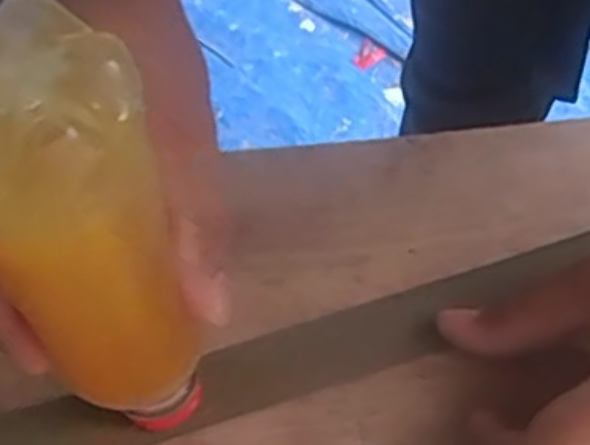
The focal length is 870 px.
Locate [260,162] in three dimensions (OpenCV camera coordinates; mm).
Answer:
(-15, -27, 390)

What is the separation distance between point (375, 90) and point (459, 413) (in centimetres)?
97.0

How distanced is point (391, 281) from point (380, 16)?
1032 mm

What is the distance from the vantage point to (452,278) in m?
0.354

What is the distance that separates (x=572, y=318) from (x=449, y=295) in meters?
0.055

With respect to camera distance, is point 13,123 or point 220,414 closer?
point 13,123

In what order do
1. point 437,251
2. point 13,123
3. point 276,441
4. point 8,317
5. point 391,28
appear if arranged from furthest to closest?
point 391,28
point 437,251
point 276,441
point 8,317
point 13,123

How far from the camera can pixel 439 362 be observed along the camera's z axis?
33.4cm

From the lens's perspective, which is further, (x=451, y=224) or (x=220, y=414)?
(x=451, y=224)

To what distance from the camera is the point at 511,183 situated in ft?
1.271

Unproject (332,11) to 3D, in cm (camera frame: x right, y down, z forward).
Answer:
(5.7, -32.3, 134.1)

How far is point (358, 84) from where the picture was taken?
1.267m

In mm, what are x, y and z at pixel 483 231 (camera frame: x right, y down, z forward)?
(79, 4, 369)

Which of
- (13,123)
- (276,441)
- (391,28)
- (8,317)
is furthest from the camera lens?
(391,28)

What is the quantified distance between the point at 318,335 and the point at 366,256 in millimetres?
43

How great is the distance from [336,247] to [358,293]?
0.026m

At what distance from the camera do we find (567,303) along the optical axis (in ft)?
1.019

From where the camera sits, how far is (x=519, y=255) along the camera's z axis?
1.174 feet

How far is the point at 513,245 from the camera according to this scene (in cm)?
36.4

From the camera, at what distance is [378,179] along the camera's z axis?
1.276 feet

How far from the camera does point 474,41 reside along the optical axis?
633 mm

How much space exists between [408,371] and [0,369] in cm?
15.5

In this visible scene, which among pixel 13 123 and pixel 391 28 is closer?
pixel 13 123
